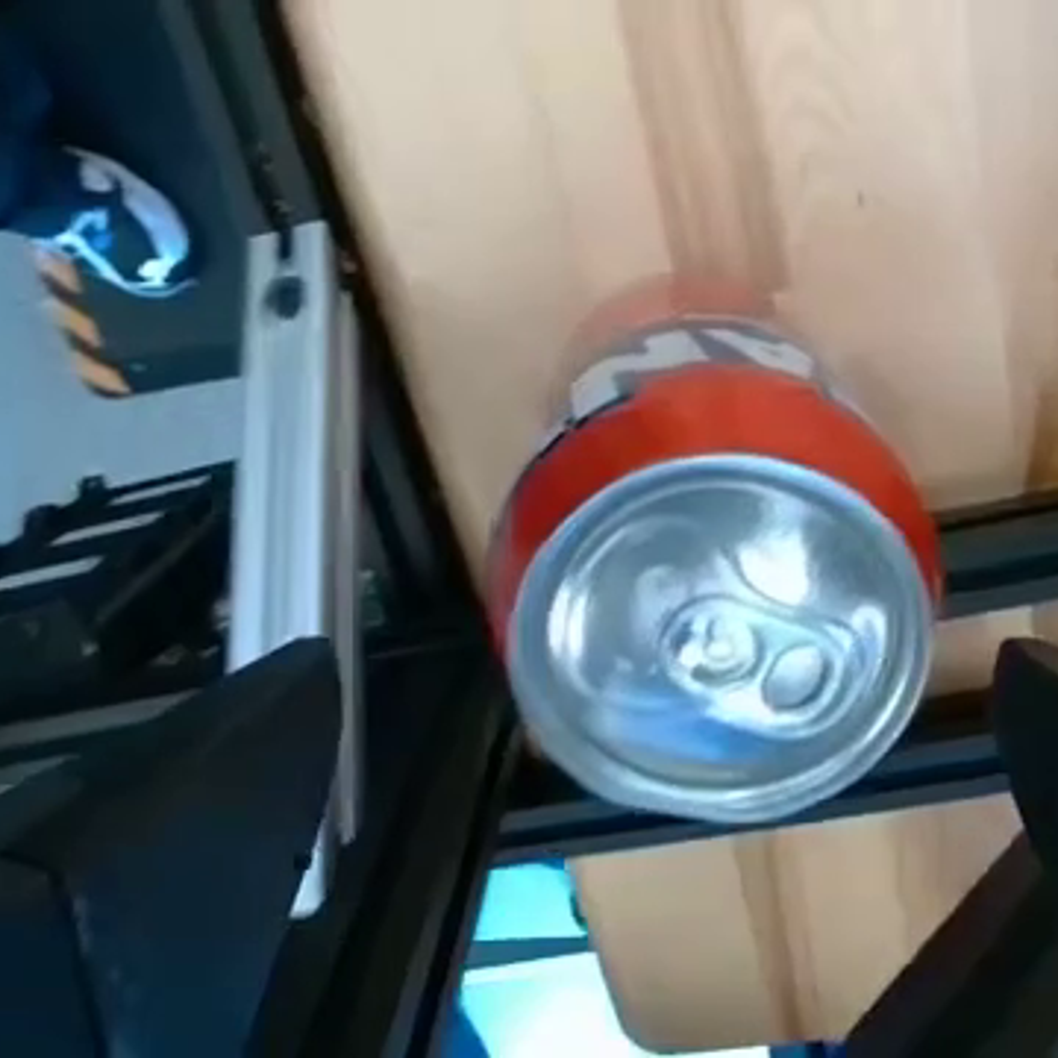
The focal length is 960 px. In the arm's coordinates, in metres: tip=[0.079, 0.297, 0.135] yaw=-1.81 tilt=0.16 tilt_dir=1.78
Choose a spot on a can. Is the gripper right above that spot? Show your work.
Can: at (715, 556)
Going straight down, the gripper lands at: (688, 628)
Offset right in the image: about 0.003 m
Offset up in the image: about 0.009 m
Image right, in the arm's axes = (cos(yaw), sin(yaw)) = (cos(-1.81), sin(-1.81)) = (-0.237, -0.972)
Image up, in the arm's axes = (-sin(yaw), cos(yaw)) = (0.972, -0.237)
Move = offset right * image right + offset up * image up = 0.003 * (-0.237, -0.972) + 0.009 * (0.972, -0.237) = (0.008, -0.005) m
Target = tip + move = (0.079, 0.297) + (0.008, -0.005) = (0.087, 0.292) m
Distance to move = sqrt(0.008^2 + (-0.005)^2) = 0.009 m
Lined up (within 0.02 m)? 0.009 < 0.02, so yes
